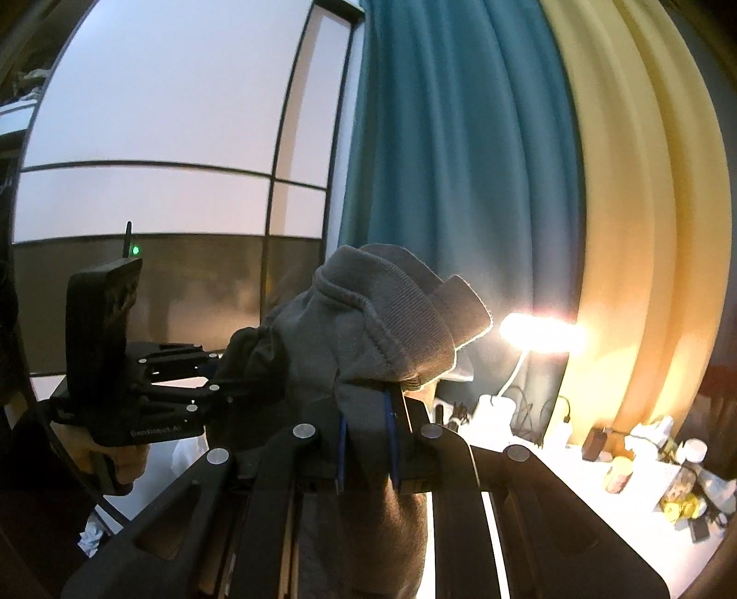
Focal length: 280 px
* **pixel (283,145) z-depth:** 21.8 in
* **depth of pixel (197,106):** 15.0 in
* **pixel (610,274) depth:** 14.2 in
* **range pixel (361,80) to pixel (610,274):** 28.3 in
